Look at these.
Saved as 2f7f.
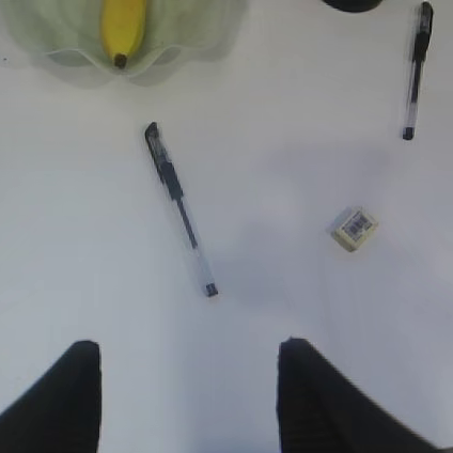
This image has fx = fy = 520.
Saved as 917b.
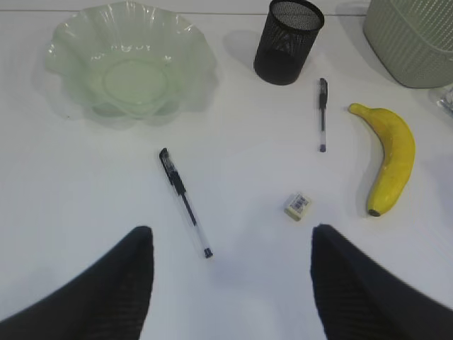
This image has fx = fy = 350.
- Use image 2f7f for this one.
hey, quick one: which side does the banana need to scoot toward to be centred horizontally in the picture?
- Right.
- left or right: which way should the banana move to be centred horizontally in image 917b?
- Left.
